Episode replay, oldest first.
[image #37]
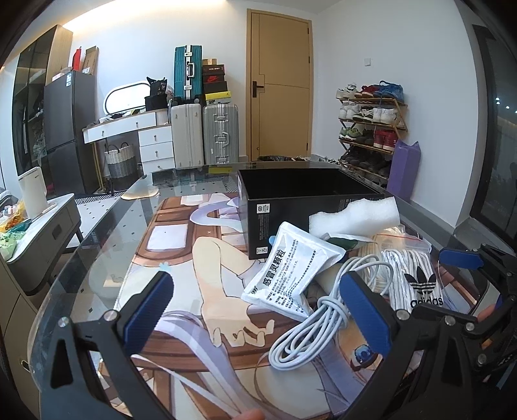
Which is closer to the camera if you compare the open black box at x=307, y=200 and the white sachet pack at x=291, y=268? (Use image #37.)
The white sachet pack
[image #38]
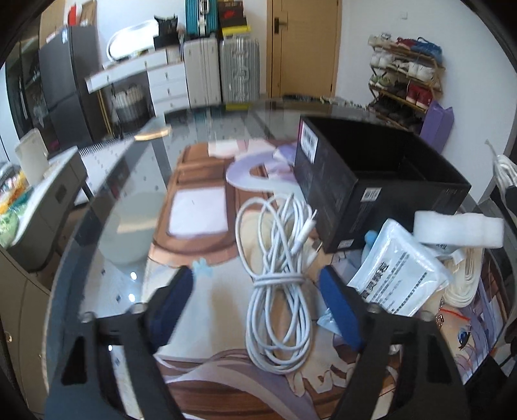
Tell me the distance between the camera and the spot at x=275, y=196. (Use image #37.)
Roughly 316mm
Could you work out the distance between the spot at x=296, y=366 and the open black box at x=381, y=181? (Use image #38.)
Roughly 125mm
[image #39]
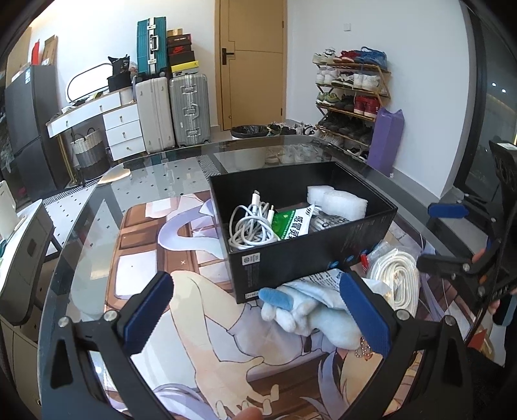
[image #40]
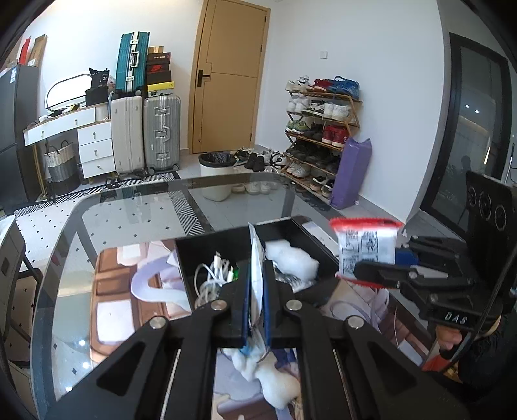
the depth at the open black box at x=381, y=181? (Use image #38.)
Roughly 103mm
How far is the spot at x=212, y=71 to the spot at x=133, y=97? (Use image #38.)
Roughly 778mm
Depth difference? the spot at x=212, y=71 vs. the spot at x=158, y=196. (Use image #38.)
Roughly 1150mm
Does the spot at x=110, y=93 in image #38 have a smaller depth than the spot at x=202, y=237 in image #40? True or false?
False
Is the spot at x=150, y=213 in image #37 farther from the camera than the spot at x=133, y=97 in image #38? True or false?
False
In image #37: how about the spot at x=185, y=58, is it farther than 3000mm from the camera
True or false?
False
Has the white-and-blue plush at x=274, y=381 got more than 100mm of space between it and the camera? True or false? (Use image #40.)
True
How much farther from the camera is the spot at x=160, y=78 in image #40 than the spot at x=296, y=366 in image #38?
1247mm
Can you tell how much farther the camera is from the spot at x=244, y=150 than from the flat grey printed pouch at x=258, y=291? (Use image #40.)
Roughly 2057mm
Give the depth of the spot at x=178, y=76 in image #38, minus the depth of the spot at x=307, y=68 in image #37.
-777mm
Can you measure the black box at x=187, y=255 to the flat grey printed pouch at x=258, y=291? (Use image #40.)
Roughly 162mm
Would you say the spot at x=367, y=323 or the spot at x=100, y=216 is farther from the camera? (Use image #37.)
The spot at x=100, y=216
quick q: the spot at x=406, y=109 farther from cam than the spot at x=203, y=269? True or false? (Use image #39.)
True
